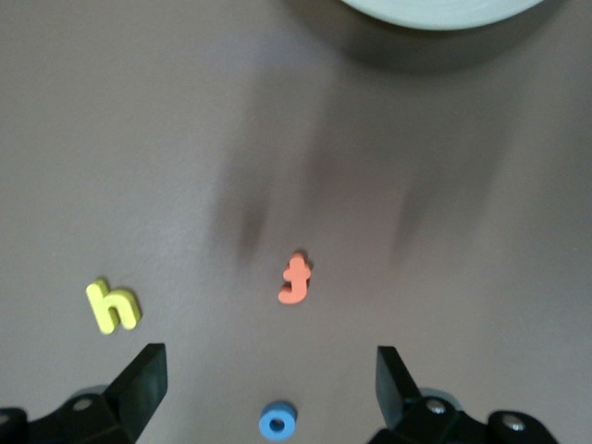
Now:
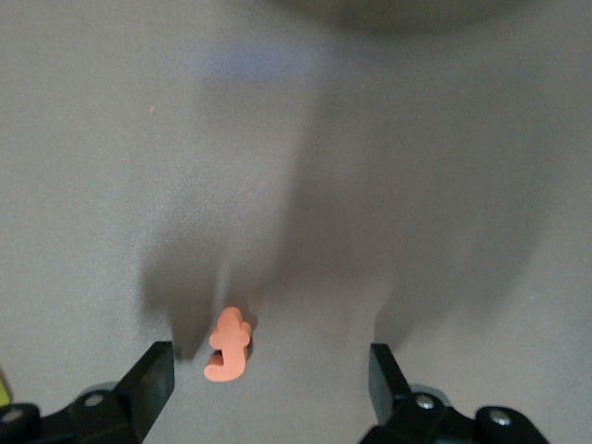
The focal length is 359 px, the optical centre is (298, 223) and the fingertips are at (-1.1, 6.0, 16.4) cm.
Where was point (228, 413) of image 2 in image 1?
[294, 326]
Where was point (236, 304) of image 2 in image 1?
[300, 251]
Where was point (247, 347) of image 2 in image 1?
[308, 280]
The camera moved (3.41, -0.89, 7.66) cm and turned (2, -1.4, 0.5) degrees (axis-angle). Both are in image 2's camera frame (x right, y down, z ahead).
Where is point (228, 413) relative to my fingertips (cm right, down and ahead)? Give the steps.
Same point in image 1: (294, 326)
Lens distortion: small
Without the rotation = (294, 326) rotated by (-2, 1.4, -0.5) degrees = (304, 340)
Shift in x = 304 - 228 = 76 px
Pixels from centre = 304 - 298 = 6 px
Depth = (focal length · move right - pixels from centre · move ahead) / shift = (359 · 3.41 - 6 · 7.66) / 76 = (1224.19 - 45.96) / 76 = 1178.23 / 76 = 15.5 cm
Right of the camera = (x - centre x) · depth / focal length = (228 - 298) · 15.5 / 359 = -3.0 cm
Down from the camera = (y - centre y) · depth / focal length = (413 - 223) · 15.5 / 359 = 8.2 cm
Offset = (right, down, depth) - fingertips = (-3.0, 8.2, 15.5) - (-1.1, 6.0, 16.4) = (-1.9, 2.2, -0.9) cm
Between the fingers? no
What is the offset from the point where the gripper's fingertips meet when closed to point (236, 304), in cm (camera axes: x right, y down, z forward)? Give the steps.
Same point in image 1: (300, 251)
Lens distortion: small
Without the rotation = (300, 251) rotated by (-2, 1.4, -0.5) degrees = (309, 264)
Shift in x = 309 - 236 = 73 px
Pixels from centre = 309 - 298 = 11 px
Depth = (focal length · move right - pixels from centre · move ahead) / shift = (359 · 3.41 - 11 · 7.66) / 73 = (1224.19 - 84.26) / 73 = 1139.93 / 73 = 15.6 cm
Right of the camera = (x - centre x) · depth / focal length = (236 - 298) · 15.6 / 359 = -2.7 cm
Down from the camera = (y - centre y) · depth / focal length = (304 - 223) · 15.6 / 359 = 3.5 cm
Offset = (right, down, depth) - fingertips = (-2.7, 3.5, 15.6) - (-1.1, 6.0, 16.4) = (-1.6, -2.5, -0.8) cm
Between the fingers? no
